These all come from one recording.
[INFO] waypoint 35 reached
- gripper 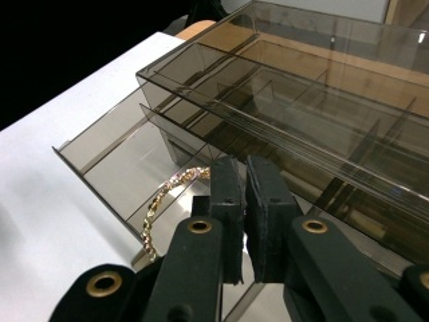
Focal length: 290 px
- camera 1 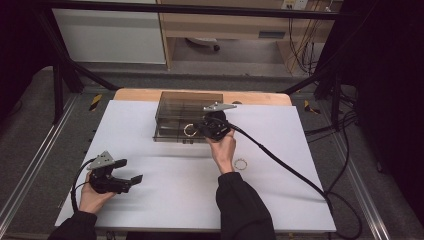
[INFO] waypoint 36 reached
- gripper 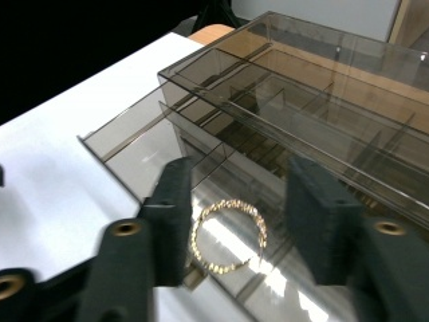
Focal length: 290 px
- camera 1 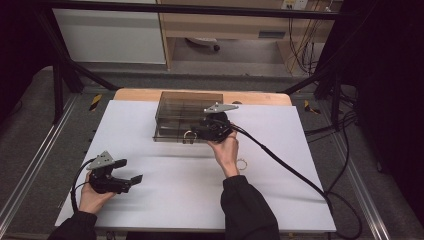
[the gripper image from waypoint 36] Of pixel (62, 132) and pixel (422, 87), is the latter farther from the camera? no
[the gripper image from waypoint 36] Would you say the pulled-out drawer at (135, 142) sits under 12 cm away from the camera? no
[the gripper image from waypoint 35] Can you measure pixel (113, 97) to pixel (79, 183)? about 14.3 cm
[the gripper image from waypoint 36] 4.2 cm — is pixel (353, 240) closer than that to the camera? no
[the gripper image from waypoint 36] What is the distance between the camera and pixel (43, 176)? about 32.0 cm
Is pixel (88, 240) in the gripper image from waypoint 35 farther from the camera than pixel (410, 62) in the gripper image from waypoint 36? yes
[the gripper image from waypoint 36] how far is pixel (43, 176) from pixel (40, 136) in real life about 7.4 cm
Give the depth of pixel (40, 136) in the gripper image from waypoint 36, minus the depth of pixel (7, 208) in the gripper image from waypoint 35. 7.2 cm
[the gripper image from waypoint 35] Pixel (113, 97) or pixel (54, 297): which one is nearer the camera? pixel (54, 297)
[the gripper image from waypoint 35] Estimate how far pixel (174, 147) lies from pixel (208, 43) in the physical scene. about 9.0 cm
